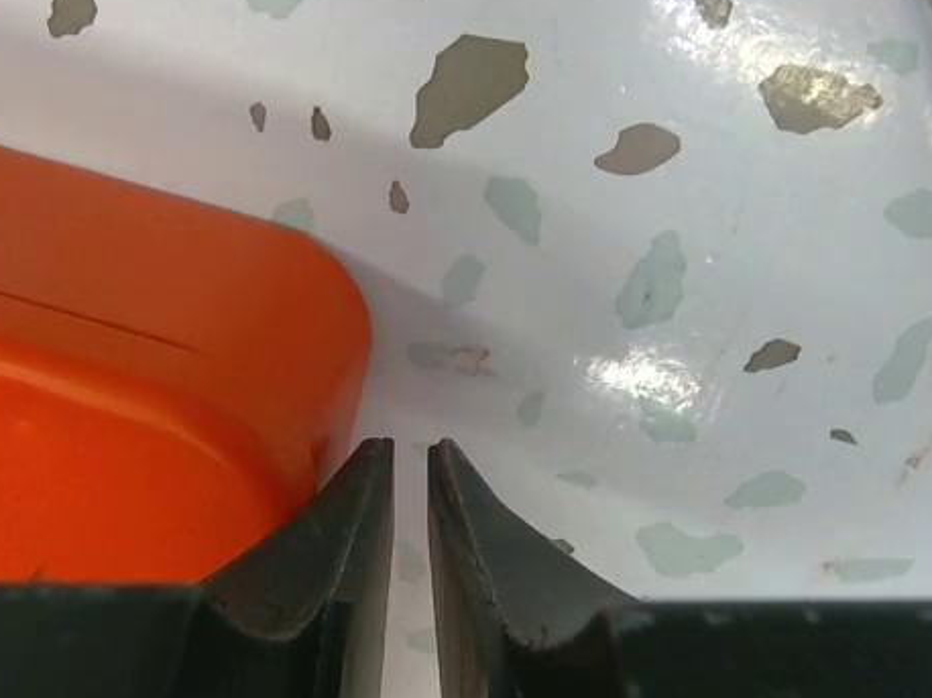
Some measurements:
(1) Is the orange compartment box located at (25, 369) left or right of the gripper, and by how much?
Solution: 48 millimeters left
